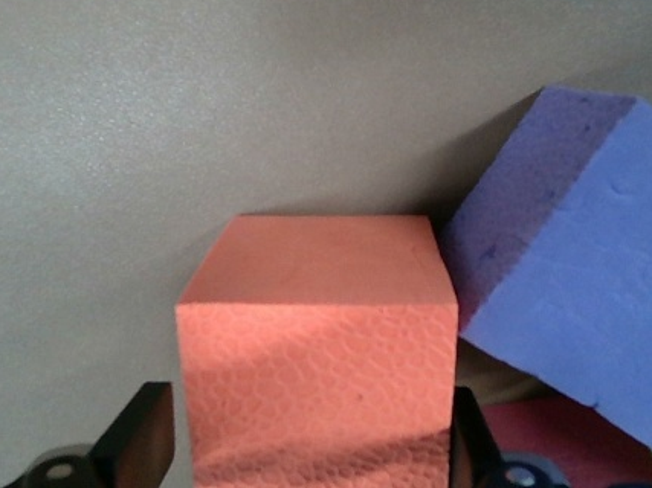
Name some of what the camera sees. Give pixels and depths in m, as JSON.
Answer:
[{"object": "orange block", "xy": [316, 372], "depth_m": 0.128}]

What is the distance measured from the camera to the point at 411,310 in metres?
0.123

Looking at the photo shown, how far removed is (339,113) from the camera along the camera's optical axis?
171 millimetres

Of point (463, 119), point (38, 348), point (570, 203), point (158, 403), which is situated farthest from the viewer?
point (38, 348)

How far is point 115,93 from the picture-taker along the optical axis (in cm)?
17.2

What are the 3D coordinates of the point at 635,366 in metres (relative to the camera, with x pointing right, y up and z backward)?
(0.068, -0.027, -0.129)

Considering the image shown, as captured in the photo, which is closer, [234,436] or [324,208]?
[234,436]

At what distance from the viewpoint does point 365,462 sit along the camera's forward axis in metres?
0.134

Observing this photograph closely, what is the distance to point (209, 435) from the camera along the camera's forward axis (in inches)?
5.26

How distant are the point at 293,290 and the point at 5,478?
0.155 metres

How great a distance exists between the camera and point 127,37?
0.167 m

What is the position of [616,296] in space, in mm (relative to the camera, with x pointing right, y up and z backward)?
(61, -11, -124)

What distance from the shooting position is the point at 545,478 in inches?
4.43

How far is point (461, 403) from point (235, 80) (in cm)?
10.7

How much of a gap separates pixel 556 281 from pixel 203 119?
0.108m

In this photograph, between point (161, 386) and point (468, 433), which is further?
point (161, 386)

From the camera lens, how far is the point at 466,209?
0.172 meters

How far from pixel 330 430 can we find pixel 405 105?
0.303 ft
